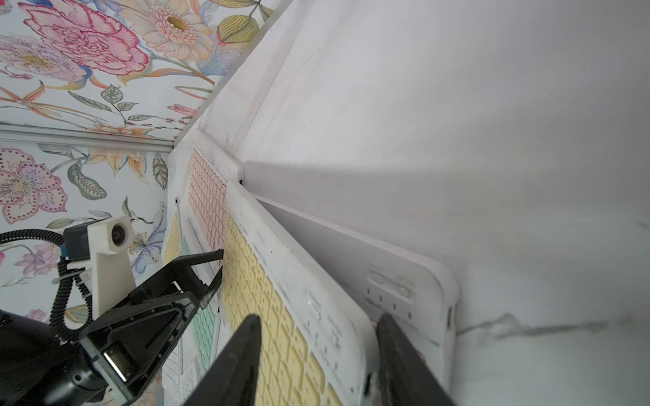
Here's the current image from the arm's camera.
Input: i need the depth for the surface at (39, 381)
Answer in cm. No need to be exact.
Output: 24 centimeters from the camera.
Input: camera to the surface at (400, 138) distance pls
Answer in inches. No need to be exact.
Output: Estimated at 5 inches.
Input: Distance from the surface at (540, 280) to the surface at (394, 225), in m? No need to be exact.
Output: roughly 0.06 meters
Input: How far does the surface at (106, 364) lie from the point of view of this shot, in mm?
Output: That's 200 millimeters.
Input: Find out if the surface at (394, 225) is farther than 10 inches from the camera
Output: no
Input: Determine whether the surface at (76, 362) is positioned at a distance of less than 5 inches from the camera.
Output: no
